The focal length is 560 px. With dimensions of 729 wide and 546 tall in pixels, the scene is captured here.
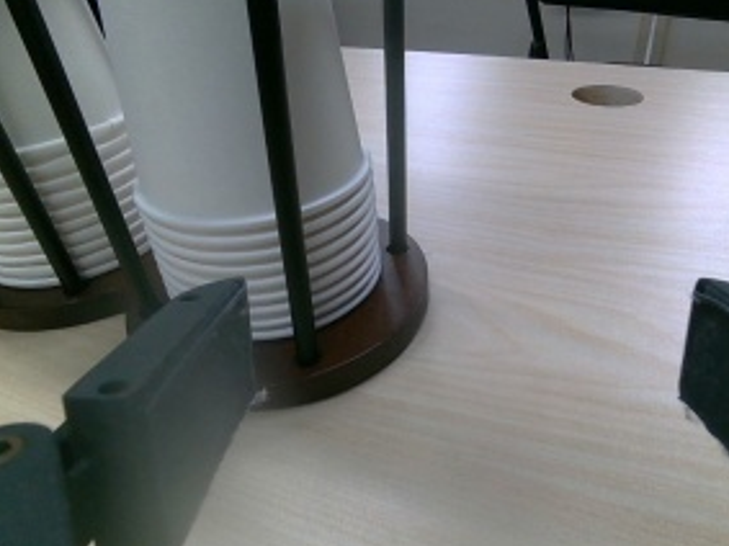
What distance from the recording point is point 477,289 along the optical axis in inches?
8.37

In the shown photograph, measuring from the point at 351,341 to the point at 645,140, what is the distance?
23.8cm

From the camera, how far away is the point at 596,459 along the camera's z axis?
14.5 cm

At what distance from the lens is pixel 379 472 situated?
15.1 centimetres

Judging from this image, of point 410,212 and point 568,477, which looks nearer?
point 568,477

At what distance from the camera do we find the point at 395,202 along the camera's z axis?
209mm

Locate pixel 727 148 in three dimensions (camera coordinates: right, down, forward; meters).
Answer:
(0.205, -0.071, 0.295)

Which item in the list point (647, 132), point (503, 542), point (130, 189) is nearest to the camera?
point (503, 542)

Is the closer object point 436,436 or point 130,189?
point 436,436

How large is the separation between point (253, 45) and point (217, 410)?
0.260ft

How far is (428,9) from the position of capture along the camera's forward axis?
1486 mm

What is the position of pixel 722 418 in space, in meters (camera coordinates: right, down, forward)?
(0.055, 0.023, 0.081)

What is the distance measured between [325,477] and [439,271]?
0.100m

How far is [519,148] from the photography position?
318mm

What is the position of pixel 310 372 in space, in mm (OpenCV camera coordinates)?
(-16, 30, 170)

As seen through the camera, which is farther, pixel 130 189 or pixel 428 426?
pixel 130 189

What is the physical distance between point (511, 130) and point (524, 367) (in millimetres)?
207

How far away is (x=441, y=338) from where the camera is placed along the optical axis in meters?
0.192

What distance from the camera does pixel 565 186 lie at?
10.78 inches

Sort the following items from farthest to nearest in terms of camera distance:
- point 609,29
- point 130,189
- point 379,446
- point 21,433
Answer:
point 609,29 > point 130,189 > point 379,446 > point 21,433

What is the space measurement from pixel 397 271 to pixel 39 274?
0.131 m

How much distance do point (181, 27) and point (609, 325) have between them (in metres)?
0.158

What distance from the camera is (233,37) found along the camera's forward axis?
136mm
